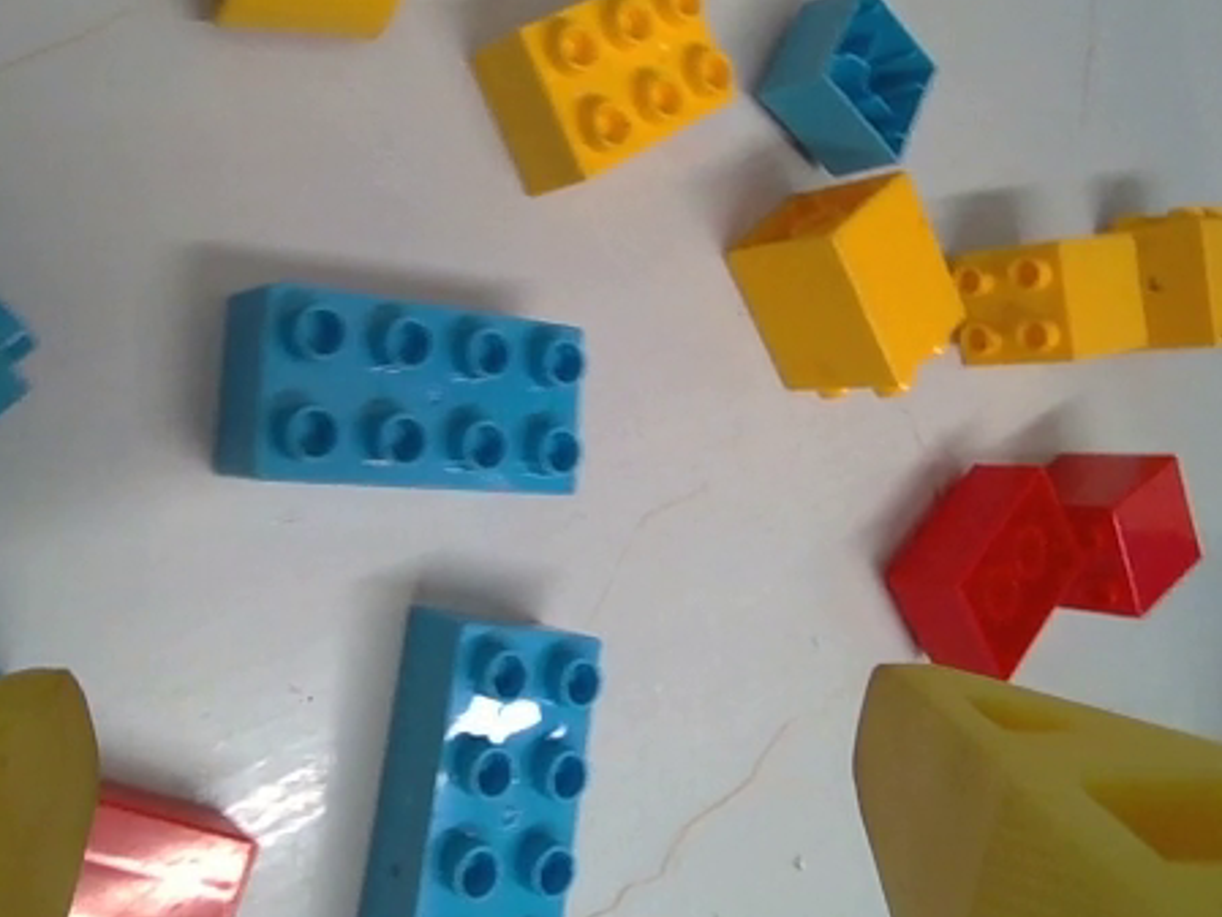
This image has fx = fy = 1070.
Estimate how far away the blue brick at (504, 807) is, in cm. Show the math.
Physical span ≈ 3.6 cm
Opposite edges: (382, 790), (579, 818)
Span in the image = √((579 − 382)² + (818 − 790)²) = 199 px
Distance from the camera = focal length × physical span ÷ span in the image = 1070 × 3.6 ÷ 199 = 19.4 cm
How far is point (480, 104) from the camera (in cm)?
21.7
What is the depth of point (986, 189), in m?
0.310
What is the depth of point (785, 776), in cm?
24.8
